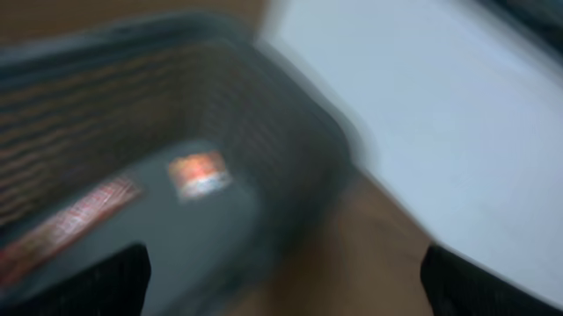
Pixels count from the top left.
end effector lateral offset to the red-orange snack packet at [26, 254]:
0.336 metres left
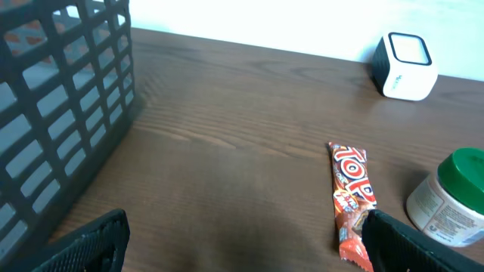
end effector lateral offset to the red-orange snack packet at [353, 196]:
0.121 metres right
